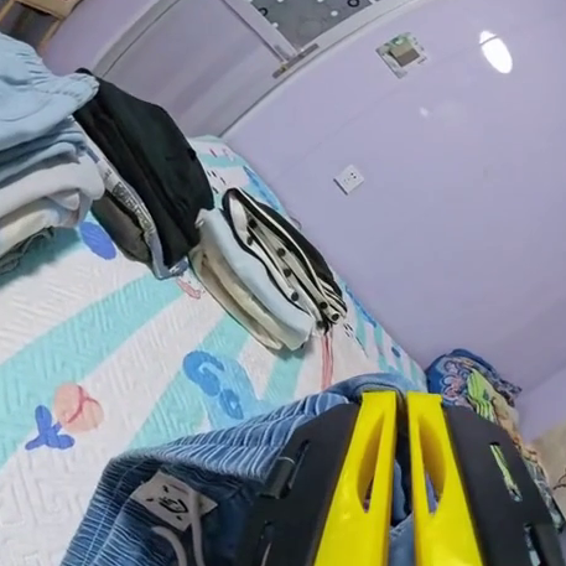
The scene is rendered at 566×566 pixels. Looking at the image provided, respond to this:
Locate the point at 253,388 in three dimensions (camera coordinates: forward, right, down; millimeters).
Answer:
(699, -66, 207)

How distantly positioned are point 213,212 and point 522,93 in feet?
6.48

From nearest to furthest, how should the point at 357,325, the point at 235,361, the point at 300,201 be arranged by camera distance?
the point at 235,361, the point at 357,325, the point at 300,201

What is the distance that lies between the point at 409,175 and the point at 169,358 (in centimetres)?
176.2

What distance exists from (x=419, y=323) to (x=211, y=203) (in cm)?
167.0

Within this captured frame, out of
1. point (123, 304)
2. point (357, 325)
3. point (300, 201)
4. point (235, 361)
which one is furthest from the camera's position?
point (300, 201)

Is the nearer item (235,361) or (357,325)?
(235,361)

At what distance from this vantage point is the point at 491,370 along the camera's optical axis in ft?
6.62

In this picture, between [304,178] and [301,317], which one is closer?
[301,317]

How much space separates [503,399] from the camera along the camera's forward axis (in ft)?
6.27

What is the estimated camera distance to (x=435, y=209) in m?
1.94

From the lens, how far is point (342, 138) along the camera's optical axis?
1.92m

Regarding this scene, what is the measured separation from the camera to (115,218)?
65.1 cm

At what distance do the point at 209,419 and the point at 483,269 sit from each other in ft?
6.58

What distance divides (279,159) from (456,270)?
124.5cm

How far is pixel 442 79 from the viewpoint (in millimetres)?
1735

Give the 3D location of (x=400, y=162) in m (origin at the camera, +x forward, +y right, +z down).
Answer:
(1.902, 0.610, -0.706)

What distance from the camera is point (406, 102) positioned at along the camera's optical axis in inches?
71.19

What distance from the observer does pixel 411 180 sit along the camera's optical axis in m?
1.92

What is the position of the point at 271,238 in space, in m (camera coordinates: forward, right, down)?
(0.846, -0.028, -0.104)

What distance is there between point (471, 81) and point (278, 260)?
1735 mm

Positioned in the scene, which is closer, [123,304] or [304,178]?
[123,304]

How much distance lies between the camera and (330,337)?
1134mm
